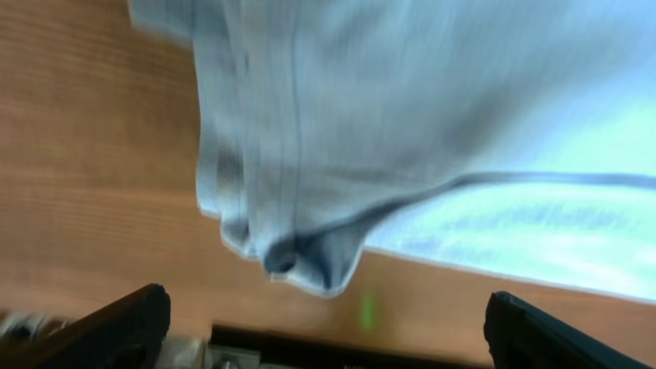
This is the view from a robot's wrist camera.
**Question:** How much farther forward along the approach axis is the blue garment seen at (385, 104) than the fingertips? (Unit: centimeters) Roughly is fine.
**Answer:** Approximately 5 centimeters

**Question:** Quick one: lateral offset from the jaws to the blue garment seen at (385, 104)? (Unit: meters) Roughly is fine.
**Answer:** 0.02 meters to the right

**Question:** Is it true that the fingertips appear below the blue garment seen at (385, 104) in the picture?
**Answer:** Yes

